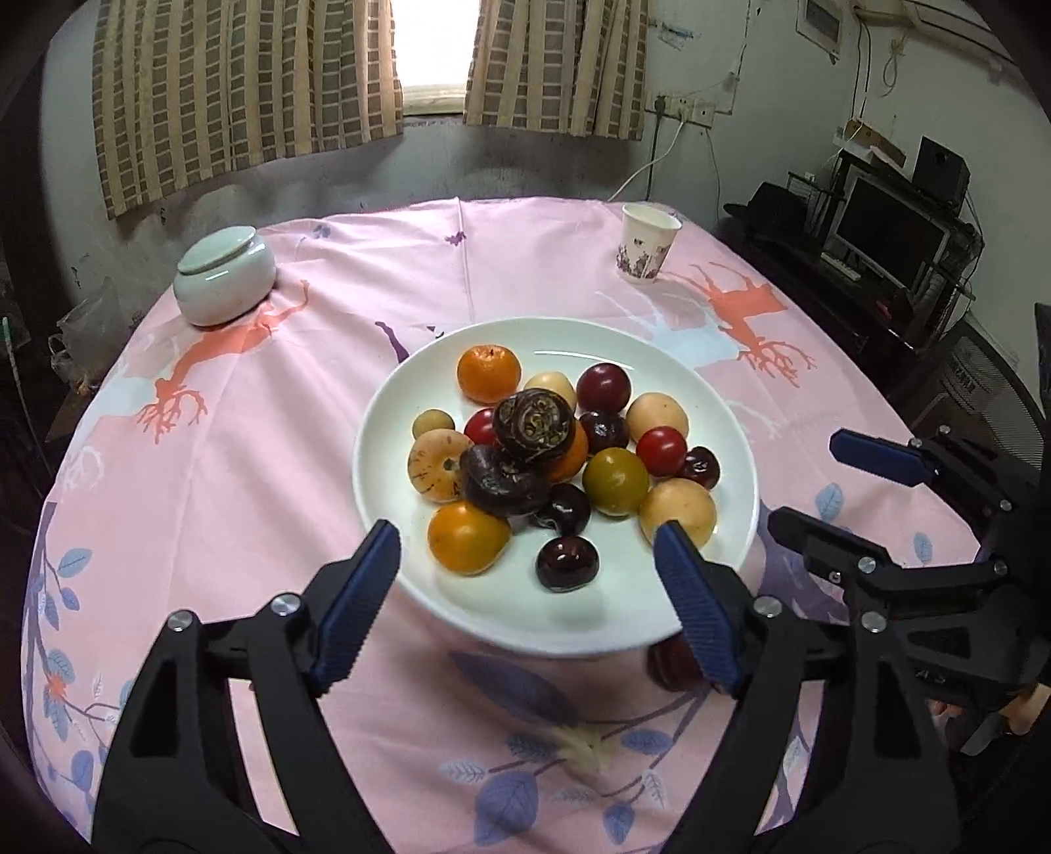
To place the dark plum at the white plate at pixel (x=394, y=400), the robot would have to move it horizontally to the left in the image.
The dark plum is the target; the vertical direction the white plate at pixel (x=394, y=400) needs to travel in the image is down.
